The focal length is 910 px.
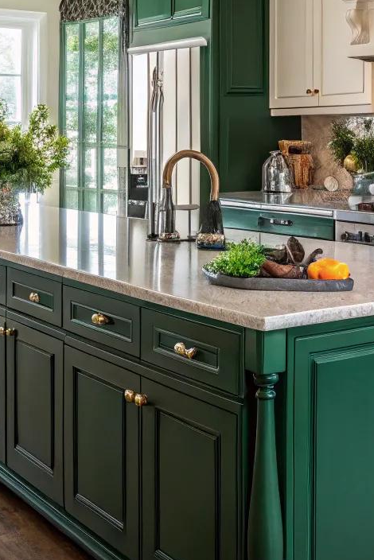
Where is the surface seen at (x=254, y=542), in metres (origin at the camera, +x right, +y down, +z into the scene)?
(0.15, 0.56, 2.05)

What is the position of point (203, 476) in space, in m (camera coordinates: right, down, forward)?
(0.04, 0.47, 2.26)

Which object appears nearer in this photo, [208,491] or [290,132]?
[208,491]

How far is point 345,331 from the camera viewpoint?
2.12 m

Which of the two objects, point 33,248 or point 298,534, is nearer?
point 298,534

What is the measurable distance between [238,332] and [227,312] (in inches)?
2.4

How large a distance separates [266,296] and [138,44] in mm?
4414

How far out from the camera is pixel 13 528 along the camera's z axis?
3216mm

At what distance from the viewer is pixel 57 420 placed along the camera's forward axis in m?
2.98

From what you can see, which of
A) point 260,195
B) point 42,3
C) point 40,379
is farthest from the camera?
point 42,3

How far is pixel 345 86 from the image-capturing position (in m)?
5.00

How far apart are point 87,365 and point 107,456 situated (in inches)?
10.4

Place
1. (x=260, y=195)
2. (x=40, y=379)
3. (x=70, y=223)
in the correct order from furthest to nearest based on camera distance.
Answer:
(x=260, y=195) → (x=70, y=223) → (x=40, y=379)

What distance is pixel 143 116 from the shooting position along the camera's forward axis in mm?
6277

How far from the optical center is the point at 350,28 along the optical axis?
4730mm

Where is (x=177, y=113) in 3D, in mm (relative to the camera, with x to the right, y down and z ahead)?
(-66, -1072, 5785)

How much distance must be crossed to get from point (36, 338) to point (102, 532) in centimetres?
66

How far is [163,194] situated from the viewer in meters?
3.25

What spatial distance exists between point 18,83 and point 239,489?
237 inches

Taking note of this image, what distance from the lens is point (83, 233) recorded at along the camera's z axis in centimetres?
362

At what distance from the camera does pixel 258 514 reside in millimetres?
2036

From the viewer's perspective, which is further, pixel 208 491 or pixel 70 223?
pixel 70 223

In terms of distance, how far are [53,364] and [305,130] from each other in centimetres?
335
